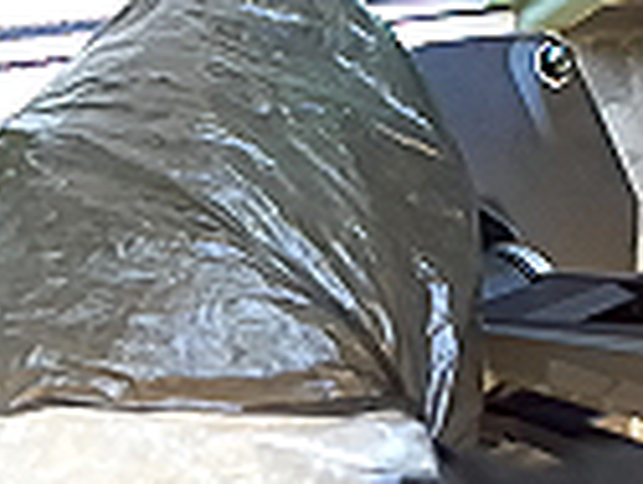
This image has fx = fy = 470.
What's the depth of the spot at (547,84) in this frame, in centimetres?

55.9

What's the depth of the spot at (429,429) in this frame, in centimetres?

12.1

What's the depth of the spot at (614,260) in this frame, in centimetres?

55.1

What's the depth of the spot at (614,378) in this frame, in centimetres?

20.9

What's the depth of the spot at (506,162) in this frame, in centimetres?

53.7

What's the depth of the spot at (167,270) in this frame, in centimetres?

12.6

